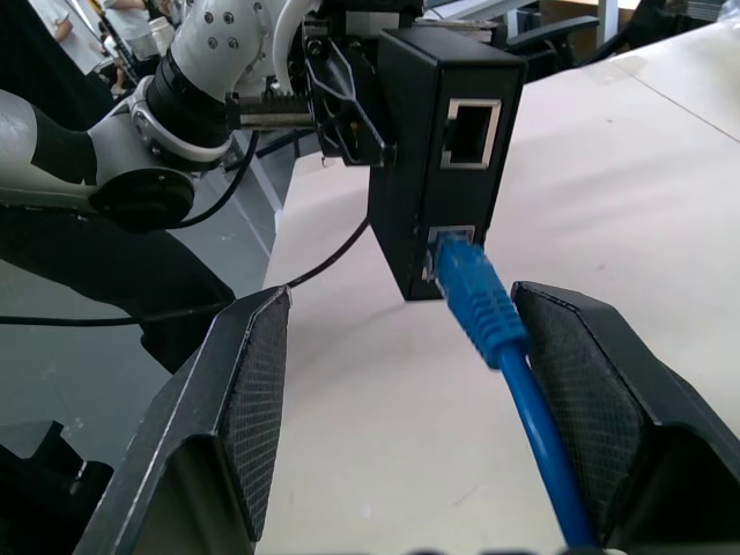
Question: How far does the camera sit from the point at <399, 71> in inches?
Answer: 4.3 inches.

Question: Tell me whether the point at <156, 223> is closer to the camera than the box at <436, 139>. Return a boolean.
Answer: False

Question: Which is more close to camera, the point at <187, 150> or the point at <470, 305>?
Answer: The point at <470, 305>.

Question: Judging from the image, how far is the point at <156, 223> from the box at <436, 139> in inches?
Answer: 10.3 inches.

